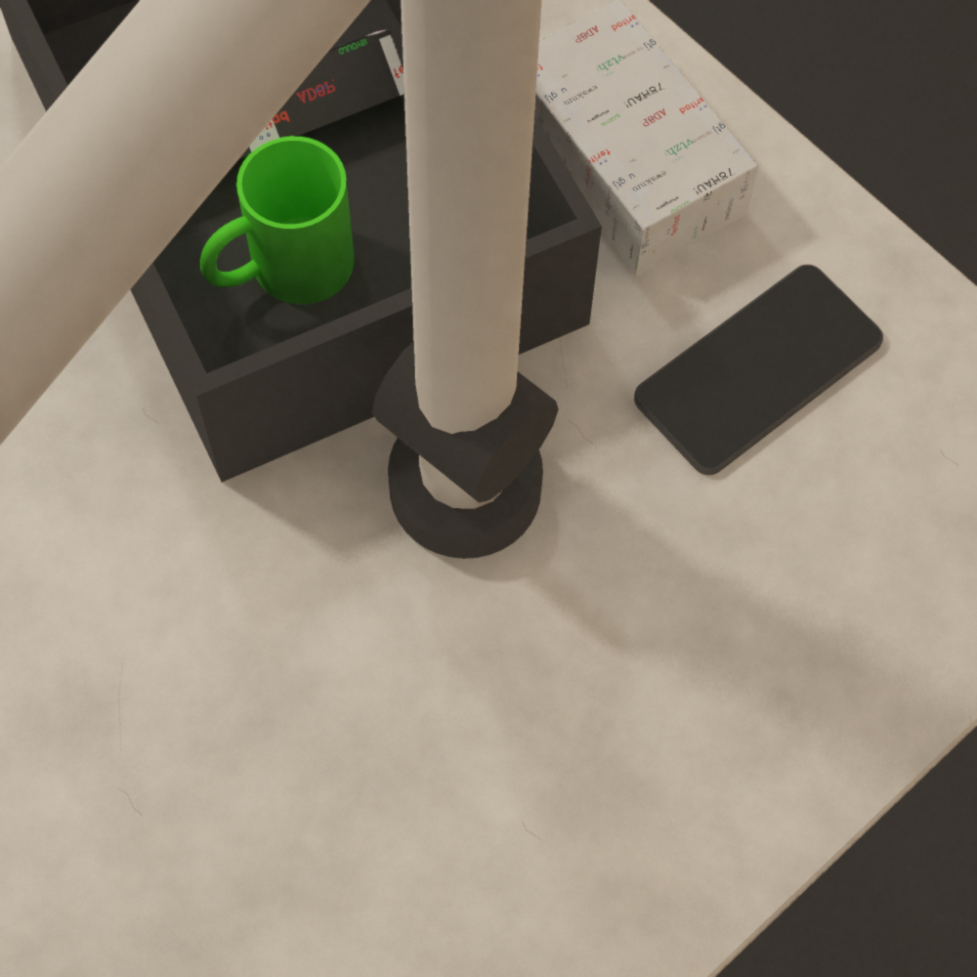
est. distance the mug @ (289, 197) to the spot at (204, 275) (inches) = 3.5
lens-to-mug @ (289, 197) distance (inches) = 48.1
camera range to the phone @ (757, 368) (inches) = 47.3
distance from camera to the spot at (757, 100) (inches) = 51.0
